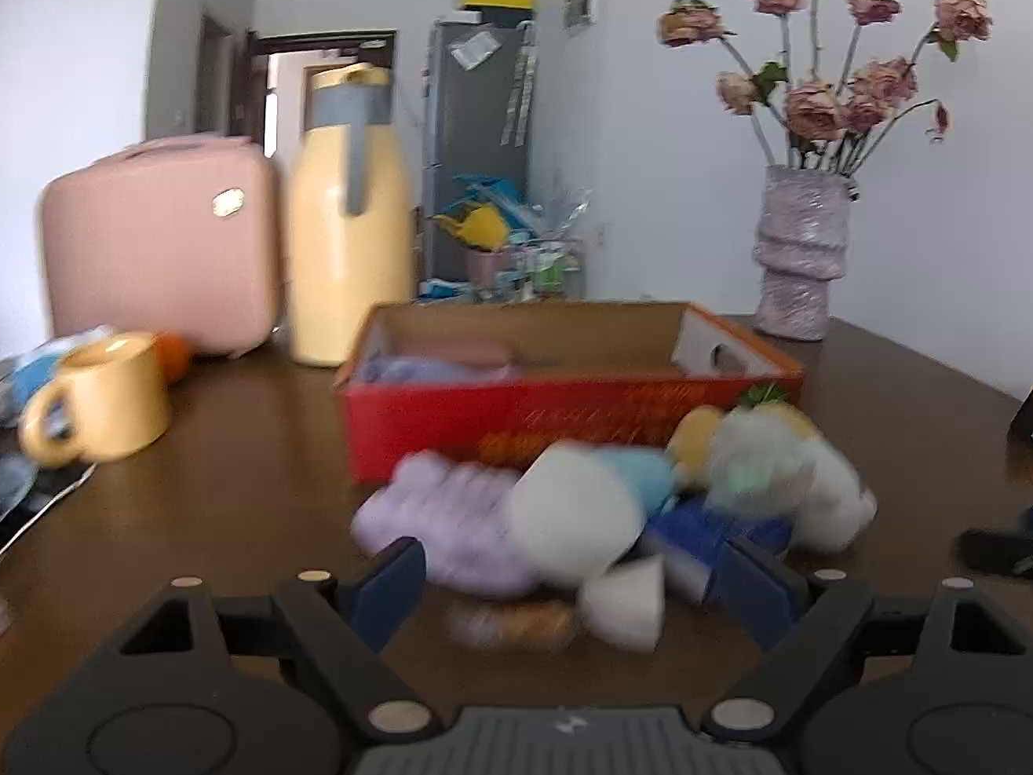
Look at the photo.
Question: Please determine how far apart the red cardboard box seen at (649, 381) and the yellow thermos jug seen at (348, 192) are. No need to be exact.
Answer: 34cm

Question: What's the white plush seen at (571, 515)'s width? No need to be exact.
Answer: 6cm

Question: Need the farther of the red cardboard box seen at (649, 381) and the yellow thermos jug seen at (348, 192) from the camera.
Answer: The yellow thermos jug

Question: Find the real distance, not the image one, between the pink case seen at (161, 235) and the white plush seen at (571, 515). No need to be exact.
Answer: 55cm

